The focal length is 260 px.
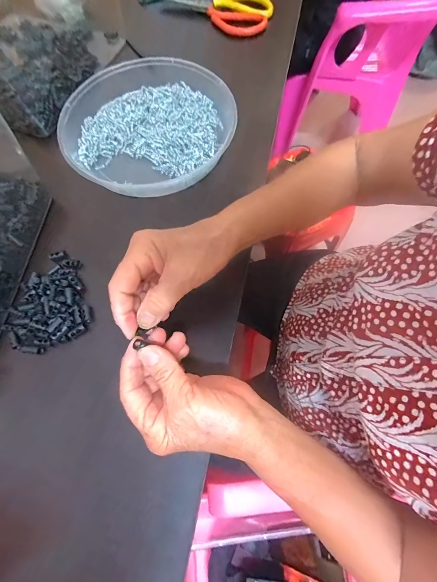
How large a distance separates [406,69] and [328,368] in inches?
48.80

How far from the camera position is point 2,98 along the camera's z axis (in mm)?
408

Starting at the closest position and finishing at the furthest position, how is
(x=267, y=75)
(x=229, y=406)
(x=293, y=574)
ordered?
1. (x=229, y=406)
2. (x=293, y=574)
3. (x=267, y=75)

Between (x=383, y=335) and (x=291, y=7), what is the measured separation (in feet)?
2.332

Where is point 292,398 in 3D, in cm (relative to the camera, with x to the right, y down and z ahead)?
(10.1, 14.7, 36.0)

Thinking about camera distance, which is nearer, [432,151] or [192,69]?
[432,151]

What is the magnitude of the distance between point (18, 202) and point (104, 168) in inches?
4.63

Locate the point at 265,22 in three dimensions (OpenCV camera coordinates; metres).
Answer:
(0.084, -0.478, 0.469)

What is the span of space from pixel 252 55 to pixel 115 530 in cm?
149.3

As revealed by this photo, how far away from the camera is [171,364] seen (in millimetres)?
208

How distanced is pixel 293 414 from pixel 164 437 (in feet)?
0.756

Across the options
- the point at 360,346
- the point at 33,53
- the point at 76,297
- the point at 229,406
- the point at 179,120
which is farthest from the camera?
the point at 33,53

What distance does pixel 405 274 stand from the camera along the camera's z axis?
0.217m

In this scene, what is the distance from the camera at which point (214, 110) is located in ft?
1.299

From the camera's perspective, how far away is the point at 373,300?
23.8 centimetres

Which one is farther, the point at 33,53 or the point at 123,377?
the point at 33,53

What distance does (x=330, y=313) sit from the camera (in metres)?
0.330

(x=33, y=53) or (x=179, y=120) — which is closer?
(x=179, y=120)

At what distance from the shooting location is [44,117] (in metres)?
0.386

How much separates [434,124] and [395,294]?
0.136 meters

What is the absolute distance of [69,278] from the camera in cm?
30.5

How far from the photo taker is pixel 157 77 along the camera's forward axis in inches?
16.11

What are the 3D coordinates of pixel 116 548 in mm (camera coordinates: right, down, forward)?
(-348, 880, 902)
